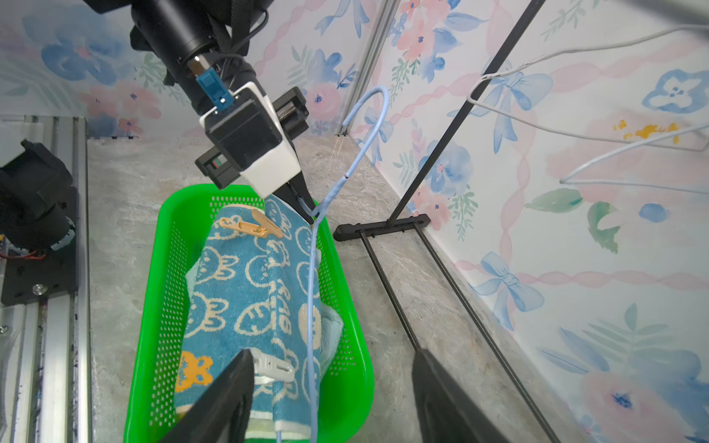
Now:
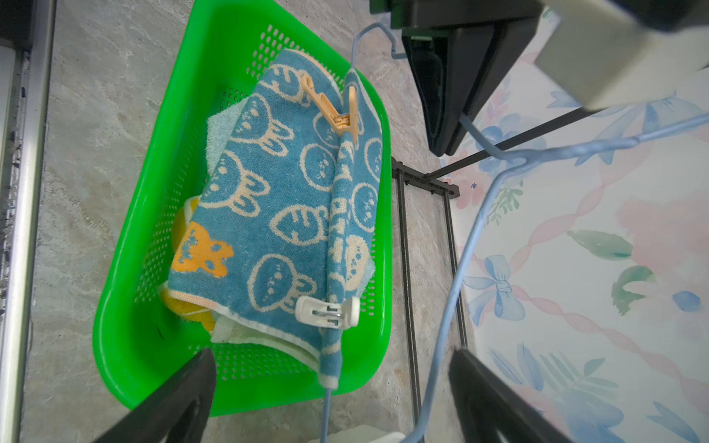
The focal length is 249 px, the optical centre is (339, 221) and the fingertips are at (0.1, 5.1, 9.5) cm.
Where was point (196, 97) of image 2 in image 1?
[172, 267]
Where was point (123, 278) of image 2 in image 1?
[137, 409]
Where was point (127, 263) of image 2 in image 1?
[138, 398]
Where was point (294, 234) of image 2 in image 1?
[254, 327]
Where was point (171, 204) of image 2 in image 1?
[173, 345]
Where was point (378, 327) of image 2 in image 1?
[362, 373]
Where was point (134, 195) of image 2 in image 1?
[137, 350]
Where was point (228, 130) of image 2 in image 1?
[194, 278]
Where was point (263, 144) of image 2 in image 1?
[217, 276]
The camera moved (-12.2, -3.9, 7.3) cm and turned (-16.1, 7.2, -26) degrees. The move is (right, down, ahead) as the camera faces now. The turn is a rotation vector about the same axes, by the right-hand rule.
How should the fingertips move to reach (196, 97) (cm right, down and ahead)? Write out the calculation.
Same point in image 1: (172, 267)
Lens distortion: small
Corrected for the turn = (172, 267) rotated by (16.1, -7.2, 26) degrees = (129, 103)
Shift in x = 129 - 196 = -67 px
Pixels from centre = 129 - 339 = -210 px
Depth = (focal length * move right - pixels from centre * move ahead) / shift = (249 * (-12.2) - (-210) * 7.3) / (-67) = (-3037.8 - (-1533)) / (-67) = -1504.8 / (-67) = 22.5 cm
Right of the camera ≈ -12.9 cm
Down from the camera ≈ -10.5 cm
Offset = (right, down, depth) - fingertips = (-12.9, -10.5, 22.5) - (0.1, 5.1, 9.5) = (-13.0, -15.6, 13.0) cm
Between the fingers? no
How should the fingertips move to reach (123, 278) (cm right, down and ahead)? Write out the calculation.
Same point in image 1: (137, 409)
Lens distortion: small
Corrected for the turn = (137, 409) rotated by (16.1, -7.2, 26) degrees = (57, 226)
Shift in x = 57 - 123 = -66 px
Pixels from centre = 57 - 339 = -282 px
Depth = (focal length * move right - pixels from centre * move ahead) / shift = (249 * (-12.2) - (-282) * 7.3) / (-66) = (-3037.8 - (-2058.6)) / (-66) = -979.2 / (-66) = 14.8 cm
Right of the camera ≈ -12.8 cm
Down from the camera ≈ 3.1 cm
Offset = (right, down, depth) - fingertips = (-12.8, 3.1, 14.8) - (0.1, 5.1, 9.5) = (-12.9, -2.0, 5.3) cm
Between the fingers? no
